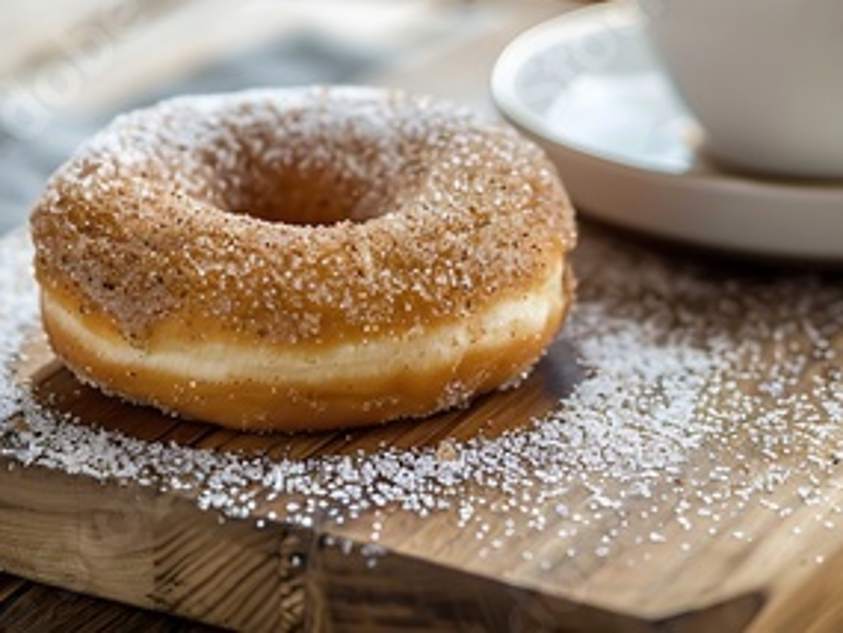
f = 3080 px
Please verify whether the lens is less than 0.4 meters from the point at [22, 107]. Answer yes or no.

no

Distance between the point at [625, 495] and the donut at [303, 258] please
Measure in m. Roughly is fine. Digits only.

0.07

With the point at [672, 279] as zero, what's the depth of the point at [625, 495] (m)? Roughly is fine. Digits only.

-0.09

